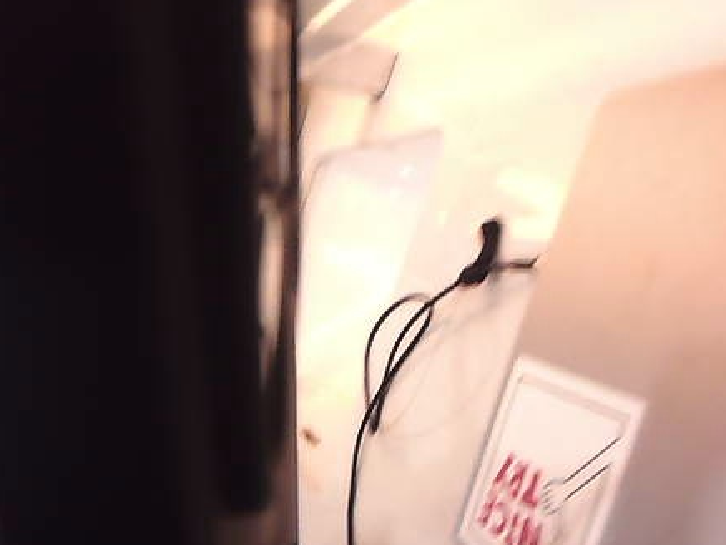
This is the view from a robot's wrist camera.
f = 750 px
Please tell me the depth of the point at (640, 152) as seen from the camera. No need to be exact. Answer: 33cm.
Report the depth value at the point at (695, 120). No need to be exact. Answer: 31cm.
What's the camera-distance offset of the point at (544, 191) beyond the point at (494, 419)? No need to be exact. Answer: 7cm.
I'd like to know the distance between the point at (668, 359) and the point at (673, 279). No need to be exact. Answer: 3cm.
